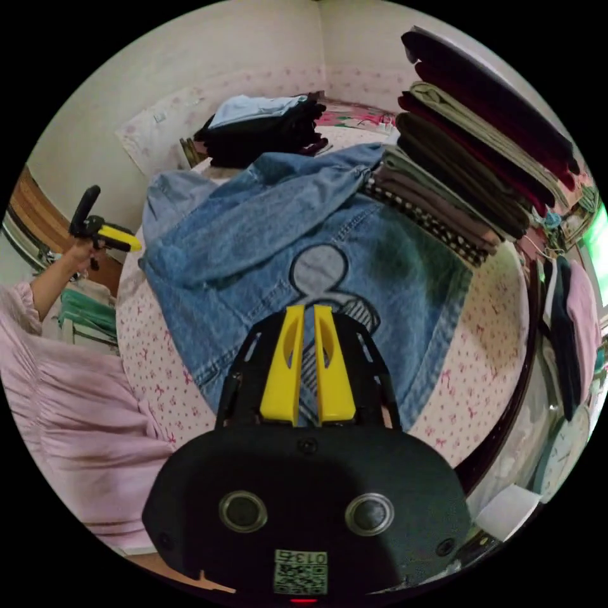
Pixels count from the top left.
Is the spot at pixel [292, 210] less than 0.76 m from the camera? Reply YES or NO.

YES

distance camera the spot at pixel [301, 190]
(in m) Round it.

0.38 m

More than 0.15 m between the camera and the spot at pixel [177, 444]? Reply YES or NO.

YES

Which one is less deep in the scene, the spot at pixel [164, 360] or the spot at pixel [455, 354]?

the spot at pixel [455, 354]

If I'm looking through this camera, how far away is the spot at pixel [364, 243]? (in m) Round it.

0.32 m

Please determine how far apart the spot at pixel [364, 243] and the spot at pixel [292, 210] are. (in m) Round it.

0.17 m

What's the camera's distance to the spot at pixel [455, 361]? (in m) Round it.

0.25 m

Judging from the image, how far is the spot at pixel [164, 360] from the spot at pixel [177, 444]? (in m) Round it.

0.18 m

